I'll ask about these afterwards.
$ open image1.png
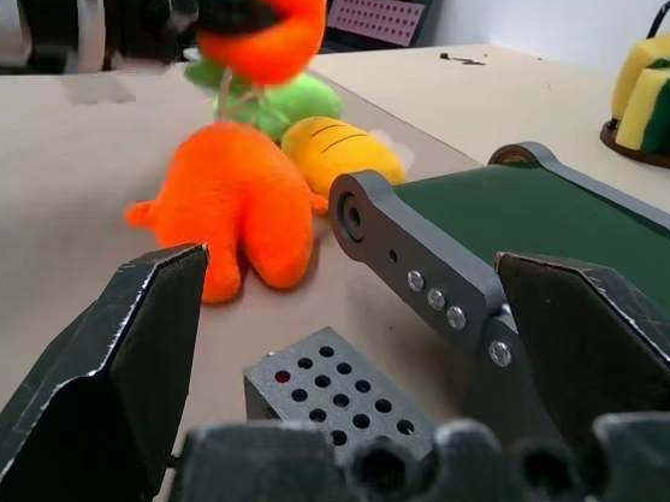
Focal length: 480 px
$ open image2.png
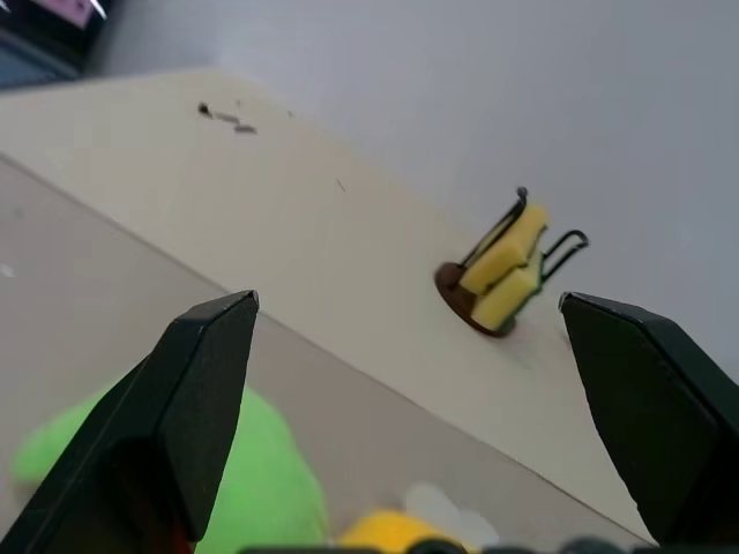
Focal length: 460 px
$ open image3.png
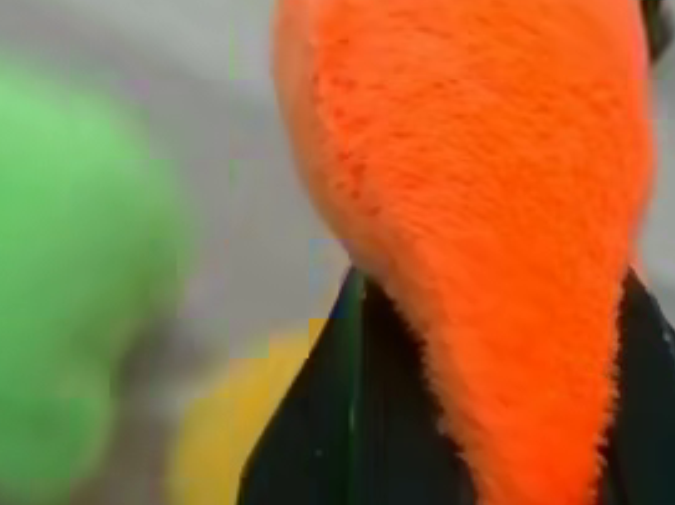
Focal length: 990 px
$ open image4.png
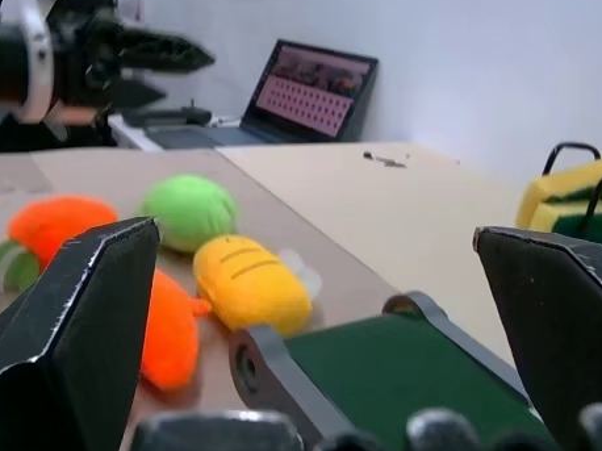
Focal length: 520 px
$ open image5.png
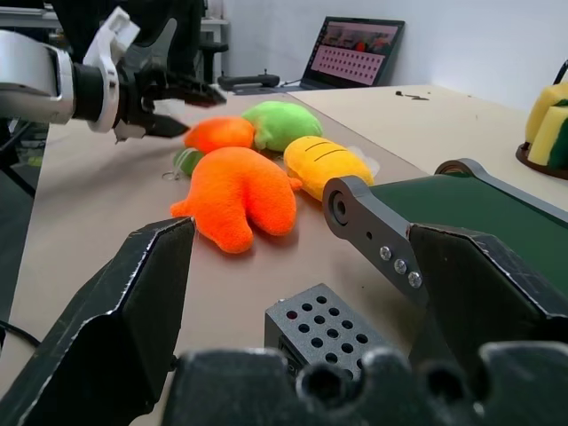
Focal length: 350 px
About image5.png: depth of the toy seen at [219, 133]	14.6 inches
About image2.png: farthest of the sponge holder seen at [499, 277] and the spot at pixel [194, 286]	The sponge holder seen at [499, 277]
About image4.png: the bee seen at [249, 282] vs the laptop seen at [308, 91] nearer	The bee
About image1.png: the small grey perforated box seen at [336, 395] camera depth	6.5 inches
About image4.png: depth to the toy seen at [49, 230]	13.7 inches
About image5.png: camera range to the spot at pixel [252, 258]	10.3 inches
